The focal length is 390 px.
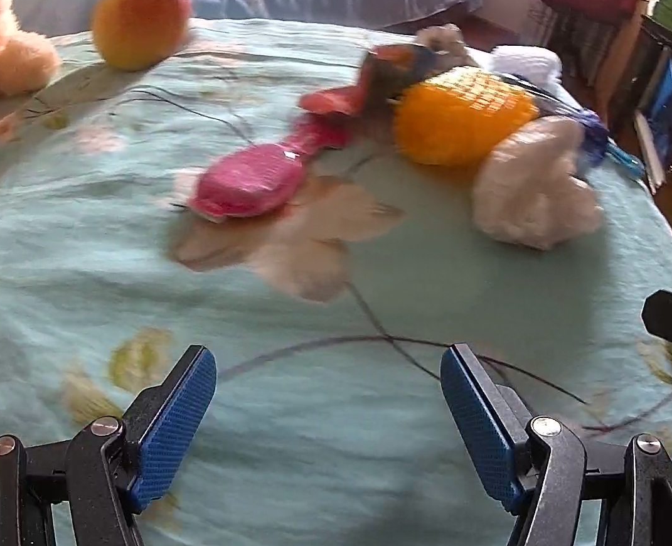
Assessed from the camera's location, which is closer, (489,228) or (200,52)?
(489,228)

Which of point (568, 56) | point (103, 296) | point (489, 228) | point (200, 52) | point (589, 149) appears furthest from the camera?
point (568, 56)

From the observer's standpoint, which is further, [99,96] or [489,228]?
[99,96]

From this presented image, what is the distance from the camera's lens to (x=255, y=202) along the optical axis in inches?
6.56

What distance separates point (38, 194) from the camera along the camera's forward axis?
165 mm

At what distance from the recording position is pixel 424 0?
1.02 metres

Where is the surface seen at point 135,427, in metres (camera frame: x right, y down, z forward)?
(-0.044, 0.035, 0.073)

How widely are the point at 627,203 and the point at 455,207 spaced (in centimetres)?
16.2

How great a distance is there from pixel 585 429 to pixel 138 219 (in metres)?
0.22

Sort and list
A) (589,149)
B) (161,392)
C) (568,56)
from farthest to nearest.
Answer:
1. (568,56)
2. (589,149)
3. (161,392)

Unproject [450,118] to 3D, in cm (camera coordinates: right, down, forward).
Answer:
(6.1, -8.0, 18.5)

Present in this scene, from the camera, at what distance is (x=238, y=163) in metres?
0.18

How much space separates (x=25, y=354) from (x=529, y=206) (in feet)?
0.73

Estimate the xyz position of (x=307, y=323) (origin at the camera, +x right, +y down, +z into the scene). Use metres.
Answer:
(-0.011, 0.019, 0.144)

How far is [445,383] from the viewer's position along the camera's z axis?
0.11 meters

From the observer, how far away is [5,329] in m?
0.12

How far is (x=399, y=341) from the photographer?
0.473 ft

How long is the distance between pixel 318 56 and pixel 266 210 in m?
0.20

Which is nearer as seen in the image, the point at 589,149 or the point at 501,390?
the point at 501,390

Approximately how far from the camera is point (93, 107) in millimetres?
222

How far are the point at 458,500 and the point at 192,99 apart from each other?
0.886 ft

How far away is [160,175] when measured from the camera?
0.606 feet

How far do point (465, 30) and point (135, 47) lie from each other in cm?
237.7
